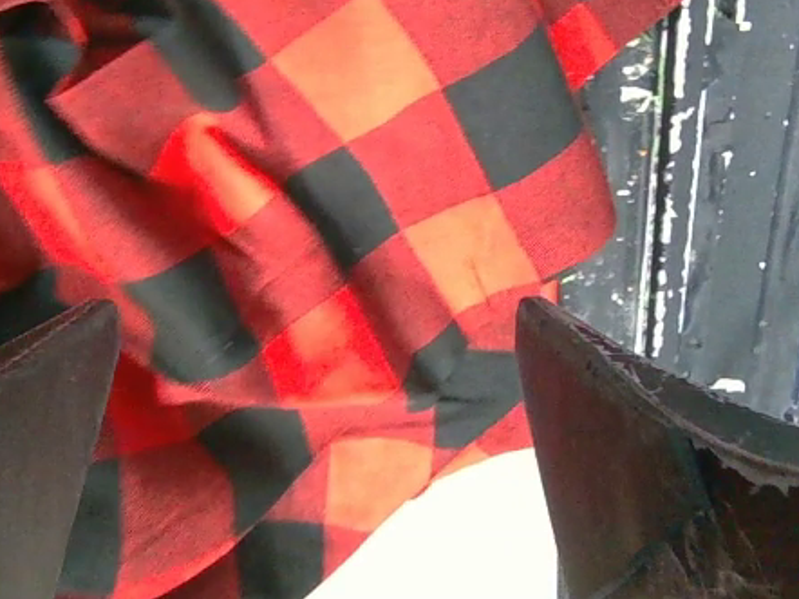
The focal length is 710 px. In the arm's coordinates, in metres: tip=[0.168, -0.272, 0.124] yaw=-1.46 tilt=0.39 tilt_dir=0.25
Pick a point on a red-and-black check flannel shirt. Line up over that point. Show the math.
Red-and-black check flannel shirt: pixel (214, 44)
Spot straight below the gripper: (342, 150)
Gap right in the picture ≈ -0.036 m
Gap up in the picture ≈ 0.038 m
Picture right, in the arm's axes = (cos(yaw), sin(yaw)) = (cos(-1.46), sin(-1.46)) = (0.111, -0.994)
Picture up, in the arm's axes = (-sin(yaw), cos(yaw)) = (0.994, 0.111)
Move = gap right × picture right + gap up × picture up = -0.036 × (0.111, -0.994) + 0.038 × (0.994, 0.111) = (0.034, 0.040) m
Target = tip + move = (0.168, -0.272) + (0.034, 0.040) = (0.202, -0.232) m
Length of the move = √(0.034² + 0.040²) = 0.052 m
Lined up to begin with (within 0.02 m)? 0.052 ≥ 0.02, so no
